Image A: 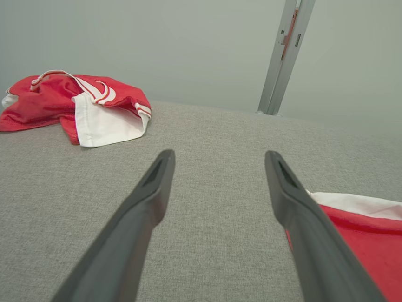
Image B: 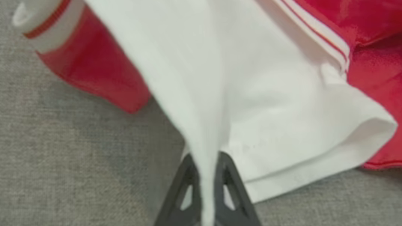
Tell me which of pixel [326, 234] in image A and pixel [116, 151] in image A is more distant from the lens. pixel [116, 151] in image A
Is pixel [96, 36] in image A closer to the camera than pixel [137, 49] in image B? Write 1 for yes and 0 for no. 0
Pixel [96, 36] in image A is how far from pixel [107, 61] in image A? ~7.5 cm
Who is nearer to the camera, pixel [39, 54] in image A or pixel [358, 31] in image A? pixel [358, 31] in image A
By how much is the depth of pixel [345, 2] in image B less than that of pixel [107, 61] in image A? 54.5 cm
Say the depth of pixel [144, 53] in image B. ~8.3 cm
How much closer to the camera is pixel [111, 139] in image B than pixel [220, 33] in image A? 52.0 cm
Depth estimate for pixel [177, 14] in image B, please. ~10.5 cm
